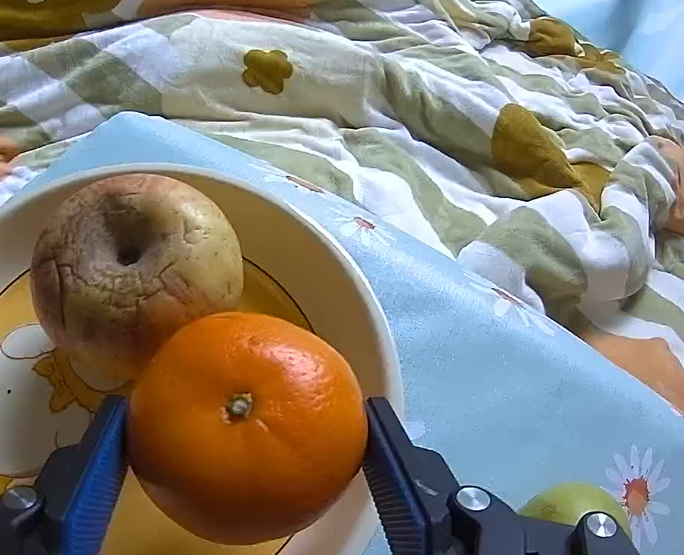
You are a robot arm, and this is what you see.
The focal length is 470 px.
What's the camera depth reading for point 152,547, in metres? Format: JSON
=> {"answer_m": 0.132}
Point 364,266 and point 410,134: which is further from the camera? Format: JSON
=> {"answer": "point 410,134"}
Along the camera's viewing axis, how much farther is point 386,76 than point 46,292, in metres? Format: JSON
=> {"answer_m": 0.439}
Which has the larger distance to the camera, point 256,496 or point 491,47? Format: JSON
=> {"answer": "point 491,47"}
